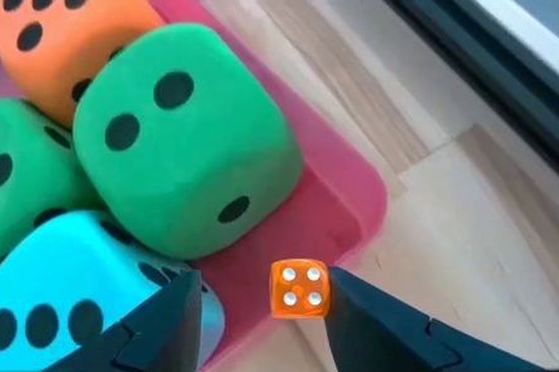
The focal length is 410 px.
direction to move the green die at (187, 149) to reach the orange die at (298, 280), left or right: right
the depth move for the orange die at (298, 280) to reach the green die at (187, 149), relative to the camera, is farther
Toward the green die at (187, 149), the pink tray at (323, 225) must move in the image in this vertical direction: up.
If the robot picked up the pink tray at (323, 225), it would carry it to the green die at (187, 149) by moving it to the left in the frame.
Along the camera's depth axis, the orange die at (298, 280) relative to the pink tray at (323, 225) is closer.
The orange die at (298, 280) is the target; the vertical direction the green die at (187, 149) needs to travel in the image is down.
